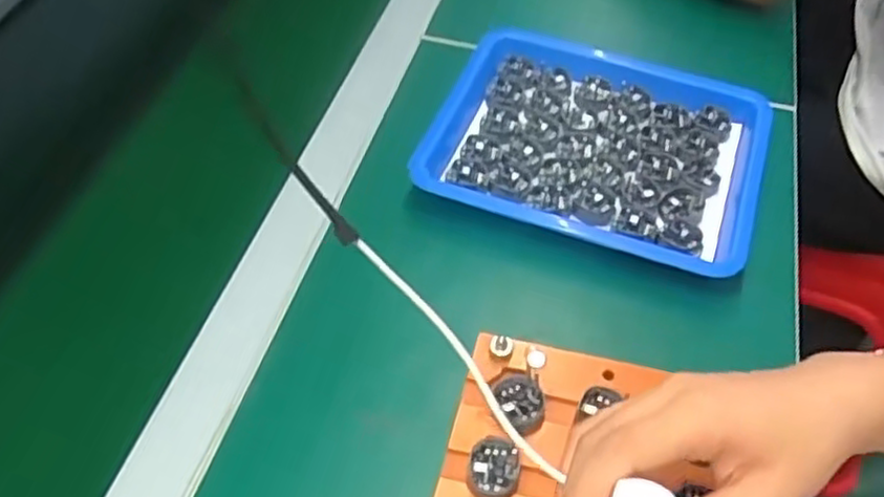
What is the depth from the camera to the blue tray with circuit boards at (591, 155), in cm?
50.7
